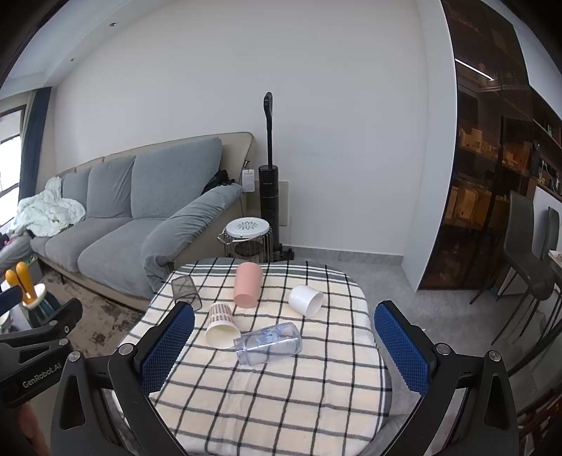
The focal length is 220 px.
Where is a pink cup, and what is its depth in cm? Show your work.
Position in the image: (248, 279)
Opposite edges: (234, 283), (261, 286)
Size in the image = sqrt((261 - 234)^2 + (286 - 283)^2) = 27 px
True size: about 7.0 cm
Distance from the camera = focal length * true size / size in the image = 220 * 7.0 / 27 = 57.0 cm
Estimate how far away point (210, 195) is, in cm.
100.7
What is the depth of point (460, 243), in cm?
114.5
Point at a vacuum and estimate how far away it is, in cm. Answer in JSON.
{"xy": [268, 171], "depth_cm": 115.7}
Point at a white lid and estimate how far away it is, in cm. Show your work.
Position in the image: (246, 227)
Opposite edges: (225, 228), (269, 228)
Size in the image = 269 - 225 = 44 px
True size: about 18.4 cm
Distance from the camera = focal length * true size / size in the image = 220 * 18.4 / 44 = 92.0 cm
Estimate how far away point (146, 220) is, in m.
1.285
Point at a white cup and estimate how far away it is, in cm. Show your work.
Position in the image: (305, 300)
Opposite edges: (299, 313), (311, 287)
Size in the image = sqrt((311 - 299)^2 + (313 - 287)^2) = 29 px
True size: about 6.8 cm
Distance from the camera = focal length * true size / size in the image = 220 * 6.8 / 29 = 51.6 cm
